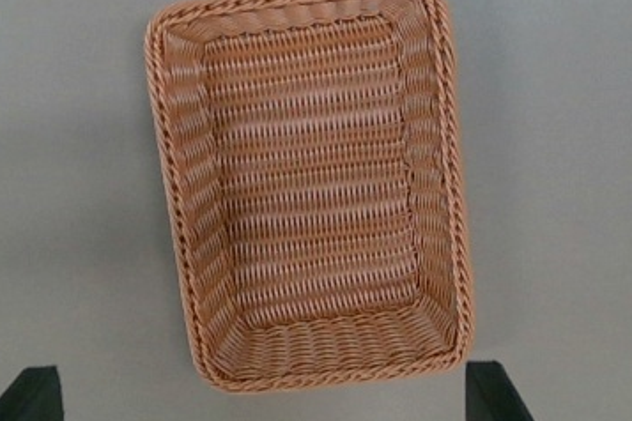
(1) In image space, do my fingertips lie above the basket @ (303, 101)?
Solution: no
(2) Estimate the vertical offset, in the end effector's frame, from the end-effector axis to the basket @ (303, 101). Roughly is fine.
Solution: 30mm up
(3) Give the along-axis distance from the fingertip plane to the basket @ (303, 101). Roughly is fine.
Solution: ~446mm
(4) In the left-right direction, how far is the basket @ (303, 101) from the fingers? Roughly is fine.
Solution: 9mm right
